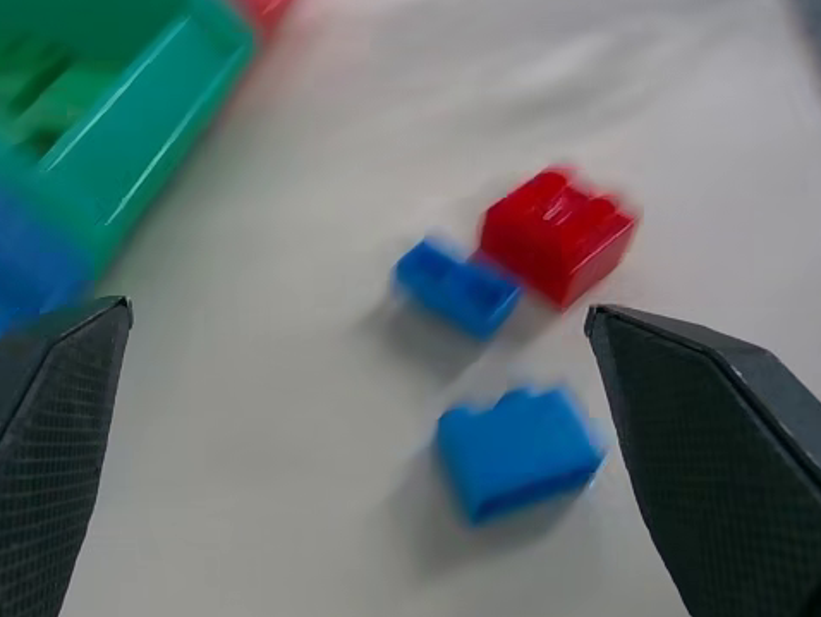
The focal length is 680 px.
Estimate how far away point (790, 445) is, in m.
0.06
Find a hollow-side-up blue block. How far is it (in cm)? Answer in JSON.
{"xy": [526, 451], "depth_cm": 15.4}
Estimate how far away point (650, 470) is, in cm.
8.5
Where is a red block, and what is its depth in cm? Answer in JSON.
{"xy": [560, 236], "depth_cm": 19.4}
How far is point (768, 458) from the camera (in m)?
0.06
